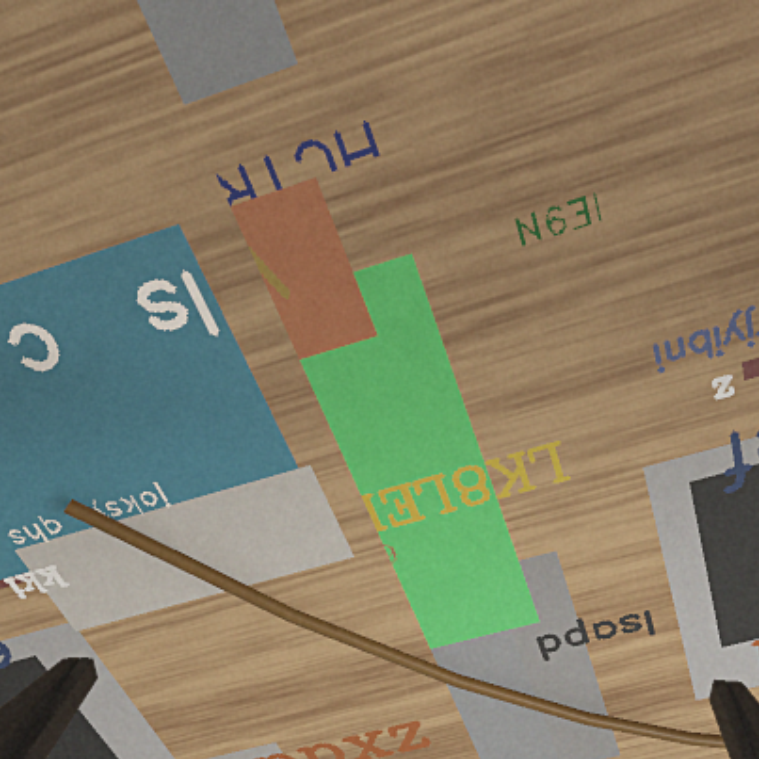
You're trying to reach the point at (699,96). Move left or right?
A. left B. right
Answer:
B.
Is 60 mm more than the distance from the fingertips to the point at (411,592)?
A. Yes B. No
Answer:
B.
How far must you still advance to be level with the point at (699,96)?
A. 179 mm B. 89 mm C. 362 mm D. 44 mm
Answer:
B.
